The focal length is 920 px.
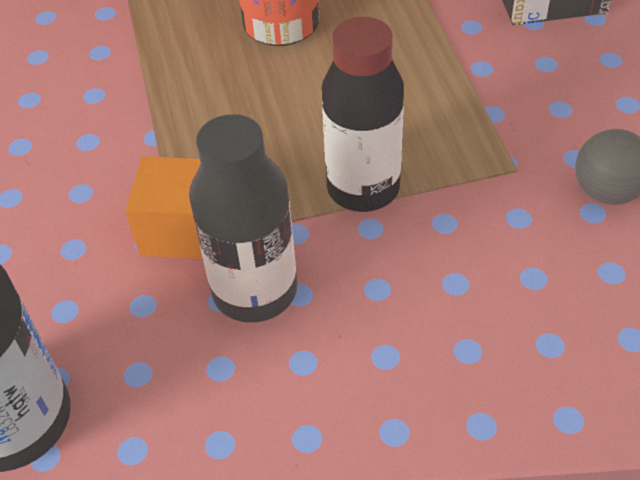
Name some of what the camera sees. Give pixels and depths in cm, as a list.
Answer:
- cube (163, 208): 48.9 cm
- ball (610, 167): 50.1 cm

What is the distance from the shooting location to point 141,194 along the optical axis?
49.6cm

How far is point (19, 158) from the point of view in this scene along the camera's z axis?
57.4 cm

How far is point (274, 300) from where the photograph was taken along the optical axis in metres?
0.482

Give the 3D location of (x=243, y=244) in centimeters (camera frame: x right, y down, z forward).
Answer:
(-3.6, 0.2, 43.8)

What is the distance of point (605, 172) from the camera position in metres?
0.503

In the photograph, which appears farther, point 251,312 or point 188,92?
point 188,92

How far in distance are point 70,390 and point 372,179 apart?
0.641 feet

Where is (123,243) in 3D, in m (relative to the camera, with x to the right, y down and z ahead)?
(-0.112, 0.002, 0.529)

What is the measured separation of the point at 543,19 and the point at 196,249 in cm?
29.6

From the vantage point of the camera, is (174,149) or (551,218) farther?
(174,149)

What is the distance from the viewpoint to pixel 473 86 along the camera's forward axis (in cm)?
59.7

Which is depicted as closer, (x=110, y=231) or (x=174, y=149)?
(x=110, y=231)

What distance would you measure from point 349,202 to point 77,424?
191 millimetres

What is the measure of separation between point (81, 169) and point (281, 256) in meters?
0.172

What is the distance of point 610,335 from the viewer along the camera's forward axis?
47.8 cm

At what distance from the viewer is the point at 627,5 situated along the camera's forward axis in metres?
0.641

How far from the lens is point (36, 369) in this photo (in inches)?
16.40
